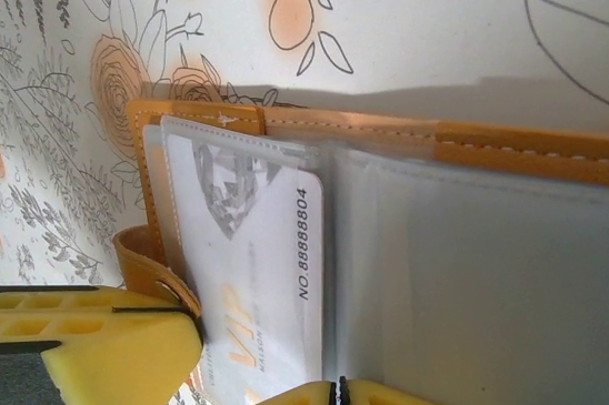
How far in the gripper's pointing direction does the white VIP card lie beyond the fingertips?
2.2 cm

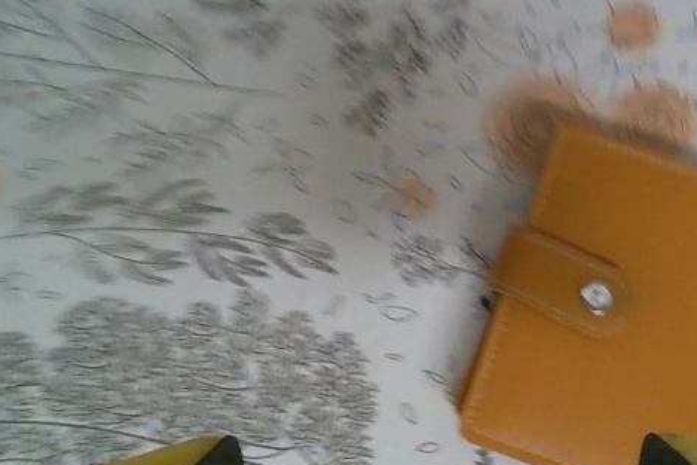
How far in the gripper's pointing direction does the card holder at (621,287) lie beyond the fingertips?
7.8 cm

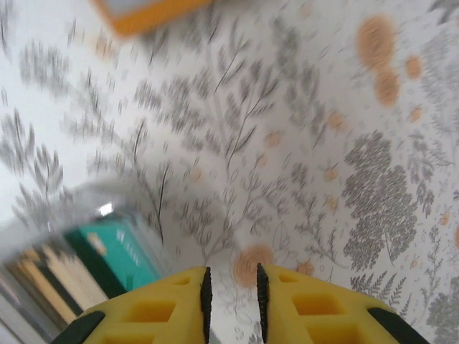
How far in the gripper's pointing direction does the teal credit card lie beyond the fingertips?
3.1 cm

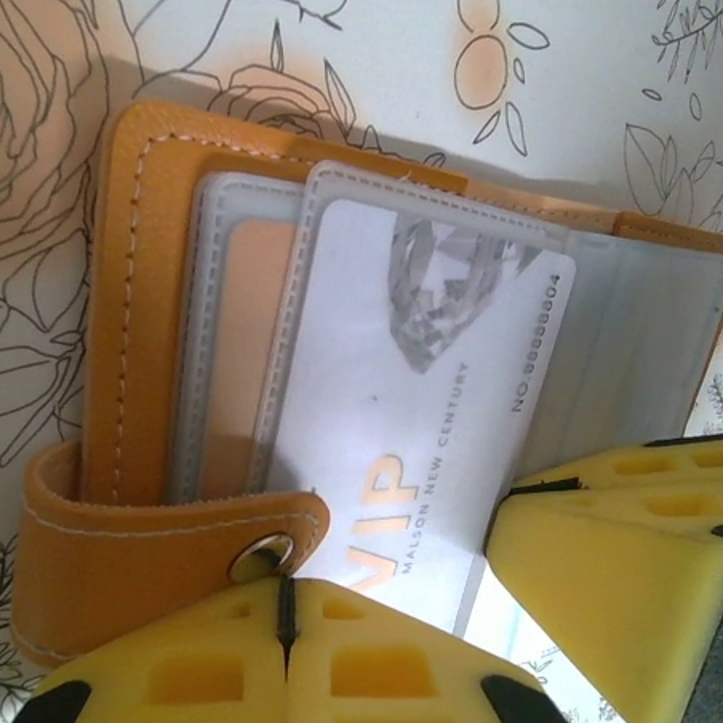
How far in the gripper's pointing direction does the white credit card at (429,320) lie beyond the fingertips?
2.0 cm

